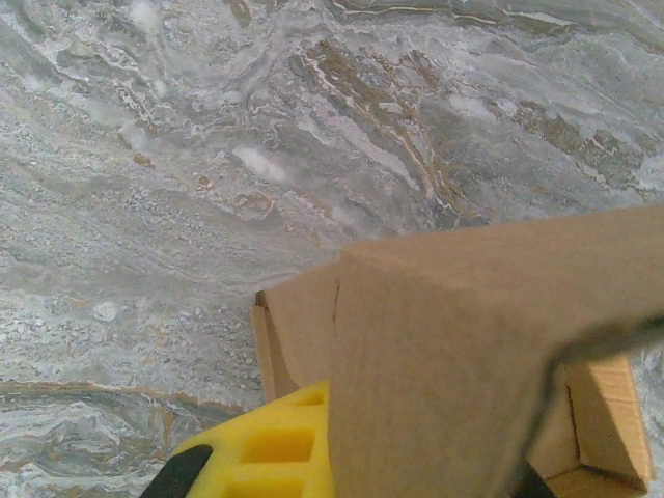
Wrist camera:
the spot at pixel 646,410 or the spot at pixel 86,140 nearer camera:
the spot at pixel 86,140
the spot at pixel 357,36 or the spot at pixel 162,114 nearer camera:
the spot at pixel 162,114
the spot at pixel 192,327 or the spot at pixel 355,176 nearer camera:
the spot at pixel 192,327
